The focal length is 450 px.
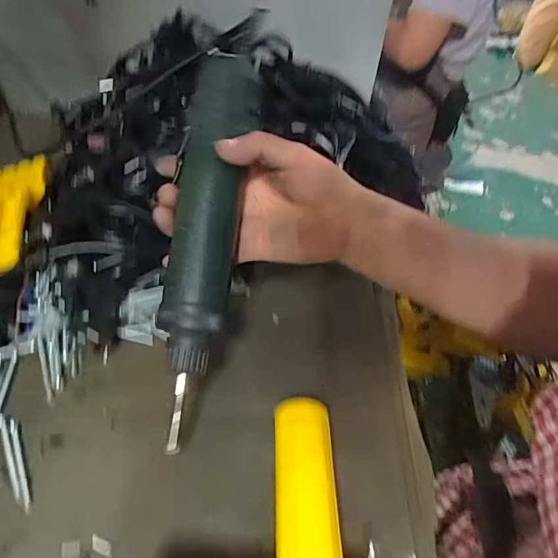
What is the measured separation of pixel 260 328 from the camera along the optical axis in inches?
14.59

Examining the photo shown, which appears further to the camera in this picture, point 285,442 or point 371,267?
point 371,267

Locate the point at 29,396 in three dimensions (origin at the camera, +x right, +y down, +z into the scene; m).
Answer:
(-0.174, 0.081, 0.312)

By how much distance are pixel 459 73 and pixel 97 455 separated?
131.3cm

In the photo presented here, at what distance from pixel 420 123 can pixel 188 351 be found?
123.4cm

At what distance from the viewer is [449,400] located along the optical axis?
995 millimetres

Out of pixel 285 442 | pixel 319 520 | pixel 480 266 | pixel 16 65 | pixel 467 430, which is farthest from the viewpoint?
pixel 467 430

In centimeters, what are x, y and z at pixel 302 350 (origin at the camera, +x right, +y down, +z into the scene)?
(1.9, 5.8, 36.4)

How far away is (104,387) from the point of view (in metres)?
0.321

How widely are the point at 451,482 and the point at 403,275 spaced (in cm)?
23.5

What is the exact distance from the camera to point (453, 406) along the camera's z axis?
993 mm

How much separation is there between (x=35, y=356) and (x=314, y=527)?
9.41 inches

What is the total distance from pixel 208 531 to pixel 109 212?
284 millimetres

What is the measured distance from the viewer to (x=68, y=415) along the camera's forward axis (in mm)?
304

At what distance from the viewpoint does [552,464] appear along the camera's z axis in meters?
0.235

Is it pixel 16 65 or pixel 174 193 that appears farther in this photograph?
pixel 16 65

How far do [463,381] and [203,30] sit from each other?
0.870 meters

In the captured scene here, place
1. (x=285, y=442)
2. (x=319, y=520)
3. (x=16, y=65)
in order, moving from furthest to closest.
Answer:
(x=16, y=65), (x=285, y=442), (x=319, y=520)

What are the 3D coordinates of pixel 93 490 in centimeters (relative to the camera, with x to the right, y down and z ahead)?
(-11.0, 12.5, 26.6)

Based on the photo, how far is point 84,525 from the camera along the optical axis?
0.823ft

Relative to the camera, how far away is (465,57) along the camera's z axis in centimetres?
119.3

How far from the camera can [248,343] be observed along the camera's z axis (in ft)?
1.173

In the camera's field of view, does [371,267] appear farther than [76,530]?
Yes
